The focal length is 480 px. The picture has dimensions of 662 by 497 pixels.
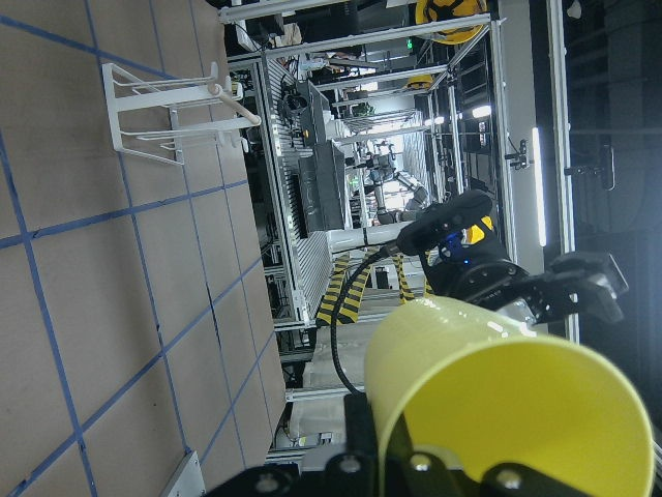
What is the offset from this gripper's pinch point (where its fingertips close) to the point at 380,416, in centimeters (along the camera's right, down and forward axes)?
(0.0, -1.1, -2.7)

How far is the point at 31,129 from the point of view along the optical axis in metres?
0.56

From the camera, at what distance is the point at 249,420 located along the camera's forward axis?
47.40 inches

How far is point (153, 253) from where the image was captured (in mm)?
820

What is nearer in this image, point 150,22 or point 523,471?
point 523,471

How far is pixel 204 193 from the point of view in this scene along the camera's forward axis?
3.572 ft

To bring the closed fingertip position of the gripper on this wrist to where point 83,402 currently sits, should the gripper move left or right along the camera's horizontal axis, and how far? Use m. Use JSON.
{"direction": "left", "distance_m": 0.323}

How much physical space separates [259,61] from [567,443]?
2.02 metres

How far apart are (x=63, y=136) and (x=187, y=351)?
0.45 m

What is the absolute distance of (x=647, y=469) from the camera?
0.13m

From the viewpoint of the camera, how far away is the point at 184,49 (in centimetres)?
107.2

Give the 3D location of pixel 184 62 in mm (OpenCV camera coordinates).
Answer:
(-331, -416, 1063)

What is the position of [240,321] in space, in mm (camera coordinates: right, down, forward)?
(-239, 181, 1226)

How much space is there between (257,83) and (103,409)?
1607 mm

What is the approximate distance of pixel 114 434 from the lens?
646mm

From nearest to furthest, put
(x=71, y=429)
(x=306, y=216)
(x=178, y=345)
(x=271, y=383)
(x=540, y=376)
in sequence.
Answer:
(x=540, y=376), (x=71, y=429), (x=178, y=345), (x=271, y=383), (x=306, y=216)

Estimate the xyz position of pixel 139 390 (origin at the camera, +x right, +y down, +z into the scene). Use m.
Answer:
(-0.293, 0.211, 0.720)

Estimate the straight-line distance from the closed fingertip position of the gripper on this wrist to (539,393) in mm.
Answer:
61

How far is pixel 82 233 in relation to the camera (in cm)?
63.3

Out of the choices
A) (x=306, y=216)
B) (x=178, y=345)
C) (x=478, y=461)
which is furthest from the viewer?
(x=306, y=216)

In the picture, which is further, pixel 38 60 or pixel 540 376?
pixel 38 60

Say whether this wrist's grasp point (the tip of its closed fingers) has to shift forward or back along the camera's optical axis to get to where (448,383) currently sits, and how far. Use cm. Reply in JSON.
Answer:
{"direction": "forward", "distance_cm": 2.8}

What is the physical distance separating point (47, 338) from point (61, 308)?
43 mm

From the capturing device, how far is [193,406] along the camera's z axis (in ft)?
2.95

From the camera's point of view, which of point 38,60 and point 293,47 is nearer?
point 38,60

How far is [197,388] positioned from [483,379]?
0.84 meters

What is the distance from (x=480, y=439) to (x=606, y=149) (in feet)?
4.41
